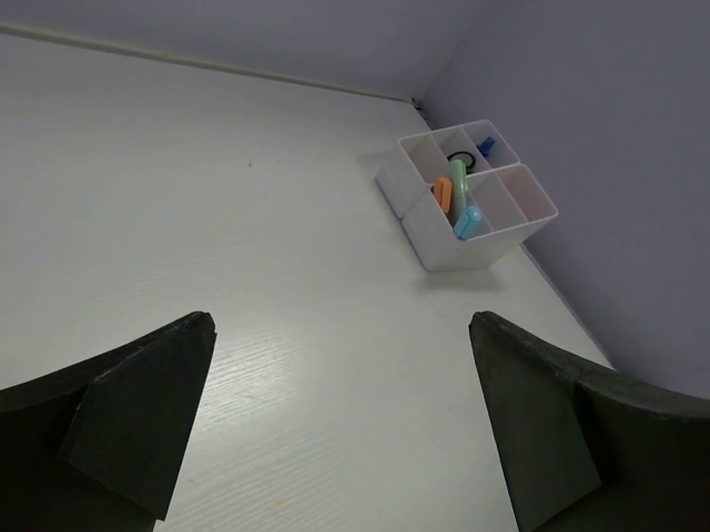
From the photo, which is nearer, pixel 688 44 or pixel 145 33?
pixel 145 33

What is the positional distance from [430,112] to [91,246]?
77.6 cm

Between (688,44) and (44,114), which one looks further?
(688,44)

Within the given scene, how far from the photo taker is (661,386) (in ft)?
2.288

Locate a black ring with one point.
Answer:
(473, 157)

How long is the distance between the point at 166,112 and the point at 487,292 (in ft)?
1.597

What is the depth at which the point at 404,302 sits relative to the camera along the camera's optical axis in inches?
20.87

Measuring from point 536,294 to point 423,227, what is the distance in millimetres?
248

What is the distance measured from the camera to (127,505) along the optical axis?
96 millimetres

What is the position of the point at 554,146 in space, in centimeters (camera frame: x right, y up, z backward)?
(35.0, 22.4, -77.0)

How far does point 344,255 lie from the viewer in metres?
0.525

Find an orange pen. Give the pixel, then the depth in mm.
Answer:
[443,196], 575 mm

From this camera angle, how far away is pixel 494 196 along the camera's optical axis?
0.606 metres

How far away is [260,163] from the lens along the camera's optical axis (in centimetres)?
54.9

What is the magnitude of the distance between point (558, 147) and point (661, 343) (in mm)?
367

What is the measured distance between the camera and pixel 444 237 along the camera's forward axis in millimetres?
557

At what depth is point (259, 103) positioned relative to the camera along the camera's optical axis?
0.626 meters

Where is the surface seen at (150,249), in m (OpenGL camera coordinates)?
(-0.191, 0.021, -0.397)

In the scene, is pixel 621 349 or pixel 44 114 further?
pixel 621 349
